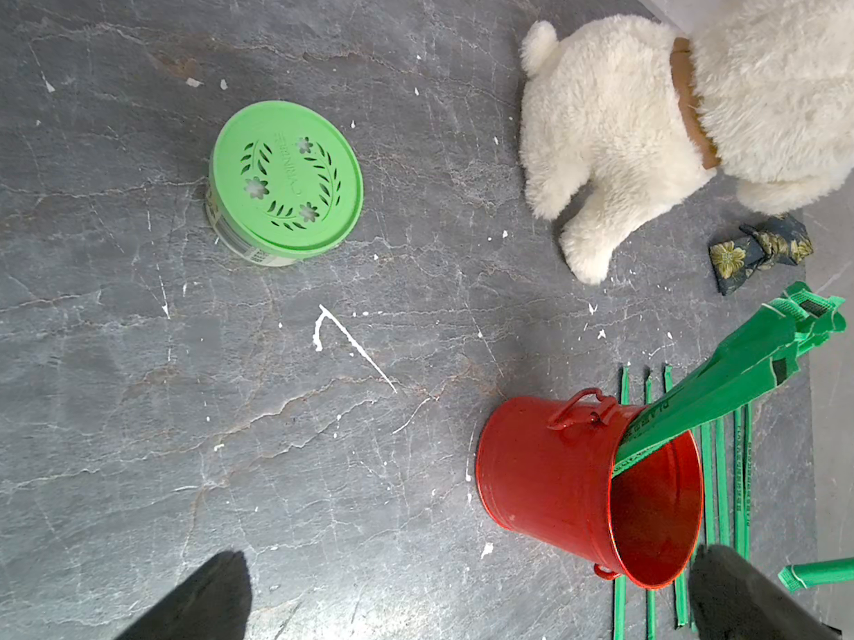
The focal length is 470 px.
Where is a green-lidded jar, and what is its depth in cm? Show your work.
Position in the image: (285, 183)
Edges: (208, 183), (362, 183)
Size in the image = 362 - 208 = 154 px
Real size: about 6.8 cm
Depth = focal length * real size / size in the image = 470 * 6.8 / 154 = 20.8 cm
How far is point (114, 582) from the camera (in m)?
0.205
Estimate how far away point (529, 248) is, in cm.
37.1
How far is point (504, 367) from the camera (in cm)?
34.7
